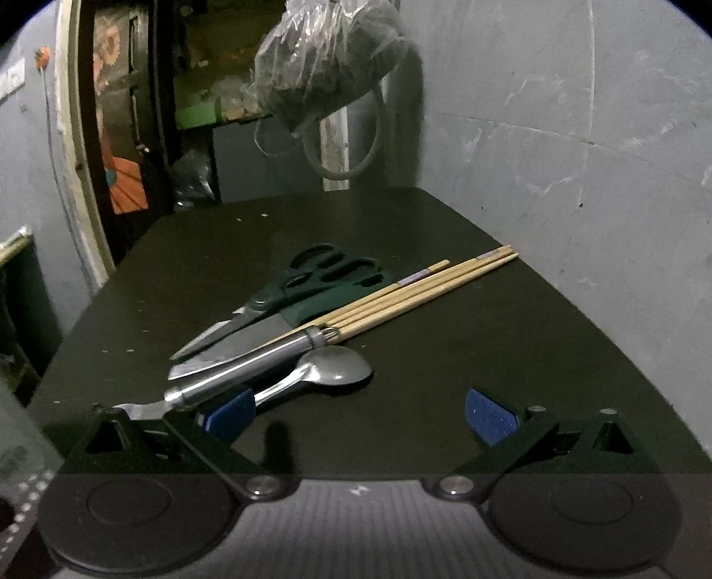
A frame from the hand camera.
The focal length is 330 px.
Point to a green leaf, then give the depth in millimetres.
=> I don't see the green leaf anywhere in the frame.
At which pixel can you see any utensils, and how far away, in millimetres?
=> (x=284, y=343), 194 millimeters
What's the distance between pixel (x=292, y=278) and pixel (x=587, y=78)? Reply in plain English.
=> They're about 314 millimeters apart.
